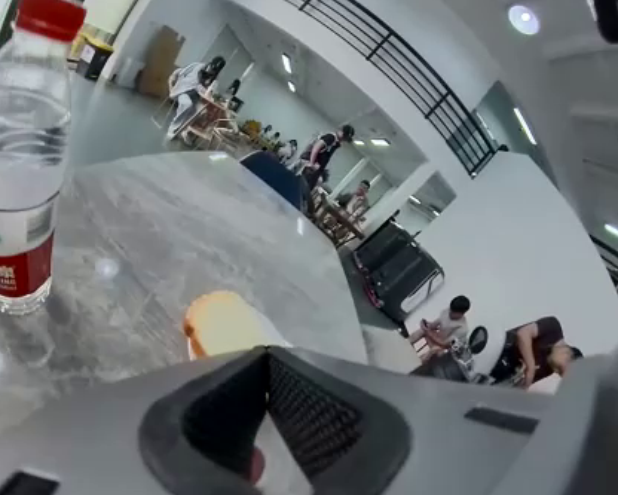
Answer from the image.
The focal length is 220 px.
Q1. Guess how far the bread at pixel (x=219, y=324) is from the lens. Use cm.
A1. I'd estimate 25.6 centimetres.

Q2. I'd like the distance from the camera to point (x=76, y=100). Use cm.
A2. Its depth is about 132.7 centimetres.

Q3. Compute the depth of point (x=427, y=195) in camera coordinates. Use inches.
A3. I'd say 180.9 inches.

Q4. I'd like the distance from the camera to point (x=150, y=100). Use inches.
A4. Estimated at 108.4 inches.

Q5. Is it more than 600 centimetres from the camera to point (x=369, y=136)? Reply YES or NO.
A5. NO

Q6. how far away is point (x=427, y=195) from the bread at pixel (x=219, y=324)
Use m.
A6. Roughly 5.210 metres in a straight line.

